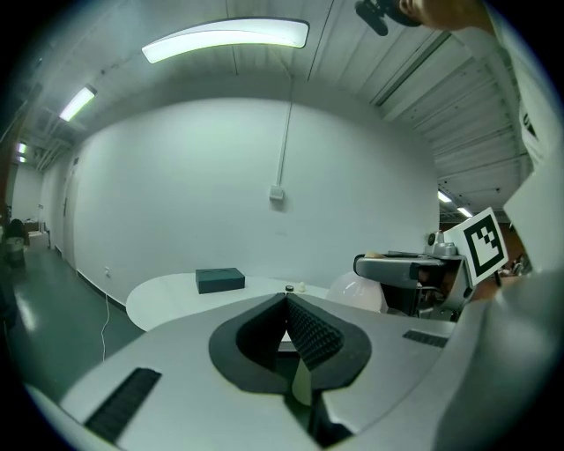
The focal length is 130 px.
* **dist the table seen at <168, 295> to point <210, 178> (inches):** 30.0
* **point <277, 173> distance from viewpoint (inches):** 34.4
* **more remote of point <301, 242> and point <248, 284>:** point <301, 242>
